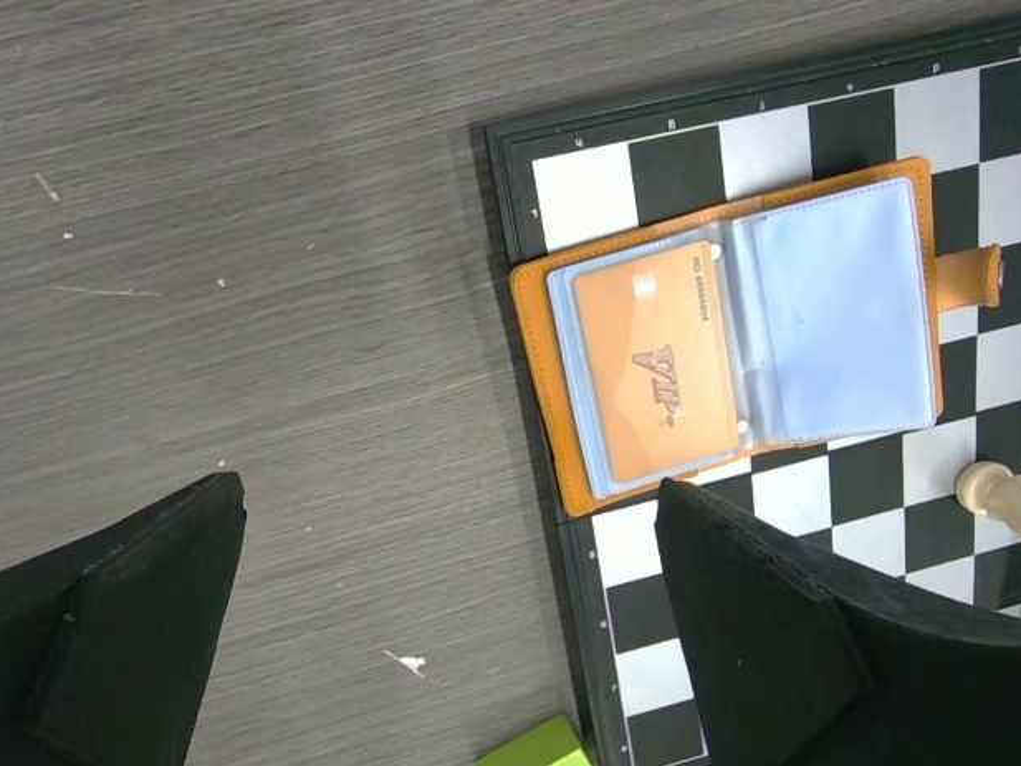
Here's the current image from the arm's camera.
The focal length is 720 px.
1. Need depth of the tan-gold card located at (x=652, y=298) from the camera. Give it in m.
0.267m.
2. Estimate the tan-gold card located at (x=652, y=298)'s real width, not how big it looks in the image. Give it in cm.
5.4cm.
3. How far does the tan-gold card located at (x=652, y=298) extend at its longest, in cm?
8.4cm.
